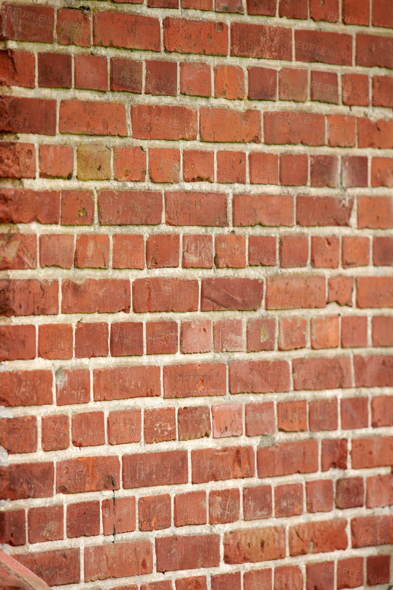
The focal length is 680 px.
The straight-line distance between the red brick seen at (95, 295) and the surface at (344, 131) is fifty-nine centimetres.
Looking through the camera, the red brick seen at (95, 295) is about one hundred twenty-five centimetres away.
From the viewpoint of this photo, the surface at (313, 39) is one hundred thirty-three centimetres away.
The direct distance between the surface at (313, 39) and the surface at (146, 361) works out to seventy centimetres.
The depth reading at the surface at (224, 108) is one hundred thirty centimetres.
